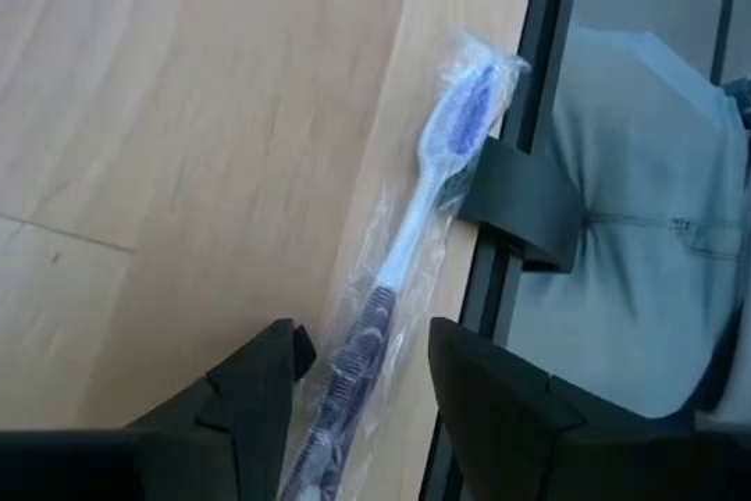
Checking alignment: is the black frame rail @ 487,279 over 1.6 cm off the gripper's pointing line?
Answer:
Yes
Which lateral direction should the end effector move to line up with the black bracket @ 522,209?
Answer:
Right
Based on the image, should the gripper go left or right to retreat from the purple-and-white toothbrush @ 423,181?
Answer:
Left
